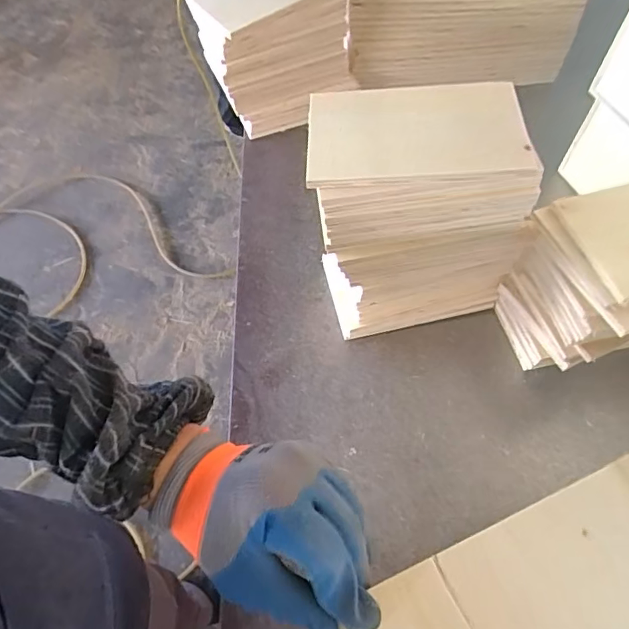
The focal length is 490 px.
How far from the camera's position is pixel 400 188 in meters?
0.407

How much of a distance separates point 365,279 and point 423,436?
18.0cm

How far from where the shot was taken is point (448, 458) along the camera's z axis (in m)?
0.514

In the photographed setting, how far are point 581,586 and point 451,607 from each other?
0.078 metres

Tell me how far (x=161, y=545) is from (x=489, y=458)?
954 millimetres

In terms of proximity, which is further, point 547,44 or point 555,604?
point 547,44

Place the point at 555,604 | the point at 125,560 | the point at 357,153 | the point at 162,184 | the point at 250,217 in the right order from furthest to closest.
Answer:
the point at 162,184, the point at 250,217, the point at 125,560, the point at 357,153, the point at 555,604

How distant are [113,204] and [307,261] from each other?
1.330 meters

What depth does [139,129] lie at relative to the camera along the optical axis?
6.367ft

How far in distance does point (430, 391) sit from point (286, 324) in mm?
187

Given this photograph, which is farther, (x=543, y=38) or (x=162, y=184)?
(x=162, y=184)

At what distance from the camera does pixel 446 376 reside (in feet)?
1.853

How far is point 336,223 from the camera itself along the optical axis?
432 mm

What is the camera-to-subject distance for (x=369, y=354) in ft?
1.898

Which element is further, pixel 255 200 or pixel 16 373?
pixel 255 200

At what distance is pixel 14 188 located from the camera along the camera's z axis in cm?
179.9

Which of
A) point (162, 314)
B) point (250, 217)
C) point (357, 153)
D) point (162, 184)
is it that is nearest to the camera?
point (357, 153)

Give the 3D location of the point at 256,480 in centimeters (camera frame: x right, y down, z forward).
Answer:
(-3.2, 9.1, 27.2)

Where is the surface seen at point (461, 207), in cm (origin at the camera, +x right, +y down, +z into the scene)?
(12.8, -9.3, 43.0)

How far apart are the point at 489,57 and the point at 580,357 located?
21.87 inches

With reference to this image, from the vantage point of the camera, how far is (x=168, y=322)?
1514mm

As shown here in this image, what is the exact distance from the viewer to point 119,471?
0.297m

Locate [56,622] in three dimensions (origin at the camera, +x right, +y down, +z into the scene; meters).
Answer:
(-0.228, 0.271, 0.436)
